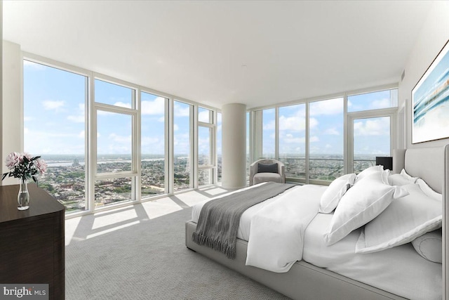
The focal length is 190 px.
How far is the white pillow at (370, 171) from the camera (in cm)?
237.7
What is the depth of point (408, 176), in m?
1.943
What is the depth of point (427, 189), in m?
1.547
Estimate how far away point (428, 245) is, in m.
1.086
